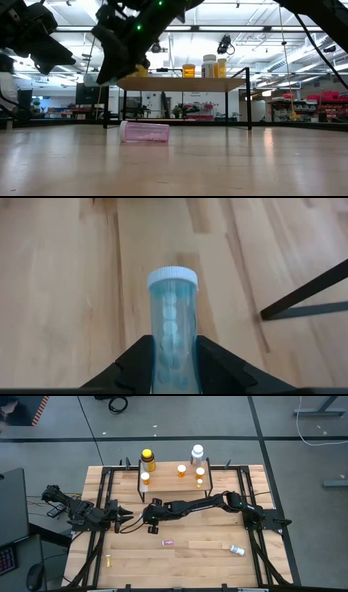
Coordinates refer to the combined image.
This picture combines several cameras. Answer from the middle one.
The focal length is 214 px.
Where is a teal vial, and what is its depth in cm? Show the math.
Position in the image: (172, 341)
Edges: (153, 337), (197, 336)
Size in pixels = √((197 - 153)² + (337 - 336)²) = 44 px
True size ≈ 2.0 cm
Distance from the camera = focal length · true size / size in pixels = 214 · 2.0 / 44 = 9.7 cm
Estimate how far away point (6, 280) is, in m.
0.214
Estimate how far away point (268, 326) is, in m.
0.232
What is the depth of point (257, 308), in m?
0.239
